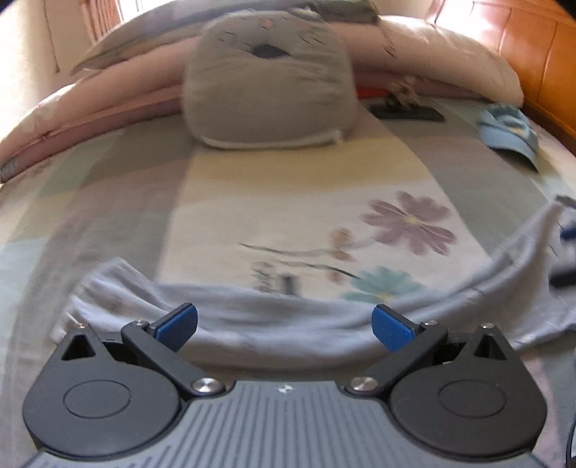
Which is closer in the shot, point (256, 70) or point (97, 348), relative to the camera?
point (97, 348)

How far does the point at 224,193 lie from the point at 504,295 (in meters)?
0.334

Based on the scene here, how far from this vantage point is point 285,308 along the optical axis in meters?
0.215

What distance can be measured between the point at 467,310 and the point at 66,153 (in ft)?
2.992

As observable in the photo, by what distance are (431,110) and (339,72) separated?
25.8cm

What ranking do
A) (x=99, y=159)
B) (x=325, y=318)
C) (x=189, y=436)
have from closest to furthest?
(x=189, y=436), (x=325, y=318), (x=99, y=159)

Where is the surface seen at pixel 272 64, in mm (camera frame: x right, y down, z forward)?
(-22, -301, 381)

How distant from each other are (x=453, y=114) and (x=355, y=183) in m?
0.441

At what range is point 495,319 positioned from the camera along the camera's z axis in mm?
178

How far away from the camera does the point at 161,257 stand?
0.849 ft

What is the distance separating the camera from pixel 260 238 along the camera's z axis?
0.887ft

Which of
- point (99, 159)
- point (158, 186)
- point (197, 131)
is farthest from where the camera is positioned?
point (99, 159)

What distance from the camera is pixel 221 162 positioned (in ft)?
1.243

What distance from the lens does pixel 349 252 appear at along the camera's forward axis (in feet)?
0.831

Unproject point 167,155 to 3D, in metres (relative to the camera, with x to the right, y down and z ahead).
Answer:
(-0.204, -0.151, 0.415)

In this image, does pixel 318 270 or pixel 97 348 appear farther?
pixel 318 270

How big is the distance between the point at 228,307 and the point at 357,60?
589mm

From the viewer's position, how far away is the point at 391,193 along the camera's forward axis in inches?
12.21

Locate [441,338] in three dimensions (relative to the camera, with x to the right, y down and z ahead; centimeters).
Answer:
(5.6, 3.4, 8.1)

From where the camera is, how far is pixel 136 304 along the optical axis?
195mm

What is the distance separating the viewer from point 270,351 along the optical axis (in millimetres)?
162

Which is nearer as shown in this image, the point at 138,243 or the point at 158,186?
the point at 138,243

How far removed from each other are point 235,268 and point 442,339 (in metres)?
0.195
